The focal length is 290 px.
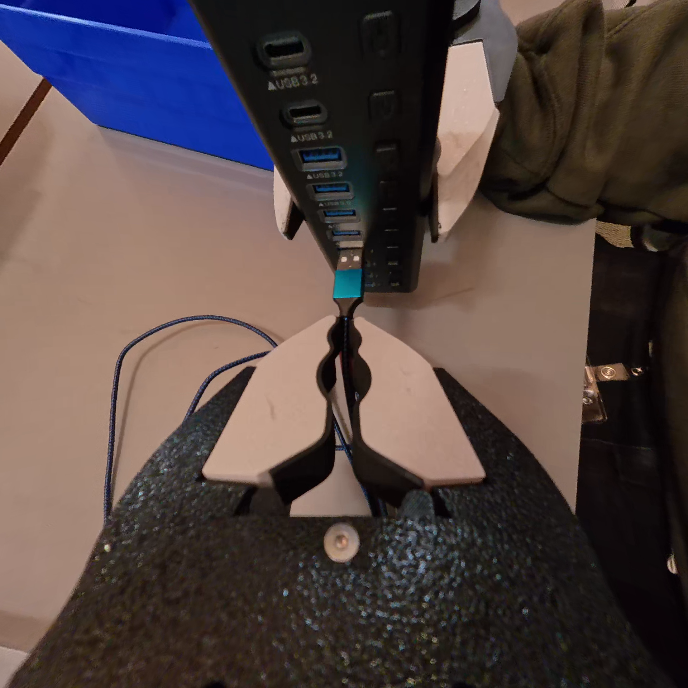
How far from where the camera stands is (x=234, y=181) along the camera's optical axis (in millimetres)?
275

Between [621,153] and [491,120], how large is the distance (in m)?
0.163

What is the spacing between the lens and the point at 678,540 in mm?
184

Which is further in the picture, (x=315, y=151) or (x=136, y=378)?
(x=136, y=378)

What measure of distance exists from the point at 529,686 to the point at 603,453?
24.8 cm

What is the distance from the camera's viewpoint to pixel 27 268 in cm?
27.1

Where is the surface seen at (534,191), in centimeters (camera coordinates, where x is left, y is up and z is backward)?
(-14.6, 11.8, -22.2)

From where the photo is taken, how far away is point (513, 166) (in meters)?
0.208

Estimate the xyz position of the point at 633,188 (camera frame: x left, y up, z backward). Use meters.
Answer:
(-0.208, 0.111, -0.207)

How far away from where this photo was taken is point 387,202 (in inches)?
3.96

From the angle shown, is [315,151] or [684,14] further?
[684,14]

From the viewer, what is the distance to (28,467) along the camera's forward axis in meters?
0.221

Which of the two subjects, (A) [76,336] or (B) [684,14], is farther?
(A) [76,336]

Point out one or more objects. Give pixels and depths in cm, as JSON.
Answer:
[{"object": "table", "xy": [111, 260], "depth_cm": 26.5}]

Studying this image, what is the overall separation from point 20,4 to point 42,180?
0.134m

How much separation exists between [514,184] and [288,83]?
219mm

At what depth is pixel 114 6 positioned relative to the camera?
296 millimetres

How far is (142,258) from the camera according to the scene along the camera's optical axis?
262 millimetres
